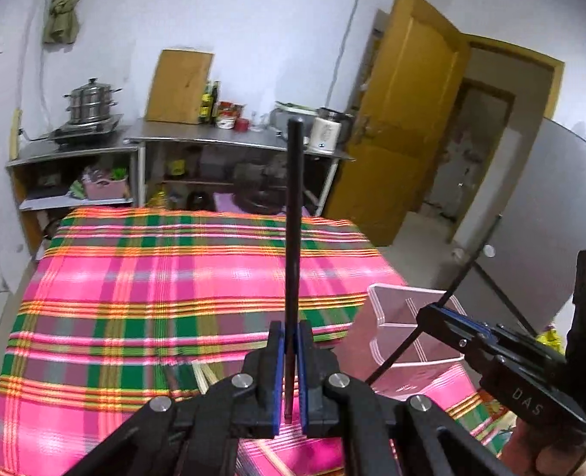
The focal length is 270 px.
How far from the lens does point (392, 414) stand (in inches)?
2.45

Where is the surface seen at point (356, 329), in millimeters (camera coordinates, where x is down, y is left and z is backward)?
(113, -80, -309)

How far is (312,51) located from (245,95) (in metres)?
0.528

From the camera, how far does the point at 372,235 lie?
2.058 meters

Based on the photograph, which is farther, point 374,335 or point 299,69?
point 299,69

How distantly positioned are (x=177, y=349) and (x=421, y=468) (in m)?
0.331

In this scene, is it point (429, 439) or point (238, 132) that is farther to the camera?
point (238, 132)

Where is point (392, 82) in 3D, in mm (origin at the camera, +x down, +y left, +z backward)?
(-941, -590, -1315)

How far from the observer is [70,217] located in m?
0.450

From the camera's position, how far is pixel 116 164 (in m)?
1.001

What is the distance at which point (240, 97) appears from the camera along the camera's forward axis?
1417 mm

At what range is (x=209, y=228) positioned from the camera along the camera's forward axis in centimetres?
54.9

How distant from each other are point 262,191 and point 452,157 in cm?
305.1

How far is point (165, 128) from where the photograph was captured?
1143 millimetres

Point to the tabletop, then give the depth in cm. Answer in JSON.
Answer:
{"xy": [129, 291], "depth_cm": 35.0}

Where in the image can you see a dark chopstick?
(295, 231)

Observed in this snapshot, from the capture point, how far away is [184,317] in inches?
13.59

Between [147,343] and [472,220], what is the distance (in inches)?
122.72

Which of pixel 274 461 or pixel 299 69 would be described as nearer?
pixel 274 461
